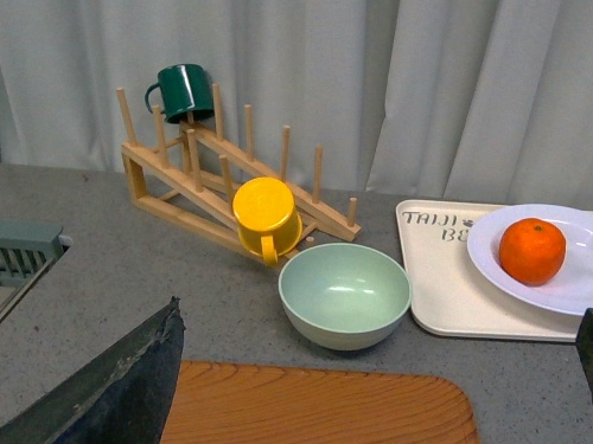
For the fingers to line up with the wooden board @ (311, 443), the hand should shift 2.7 centimetres to the left.
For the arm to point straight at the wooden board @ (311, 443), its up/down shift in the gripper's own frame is 27.1 centimetres down.
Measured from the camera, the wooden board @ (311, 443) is 38.3 centimetres away.
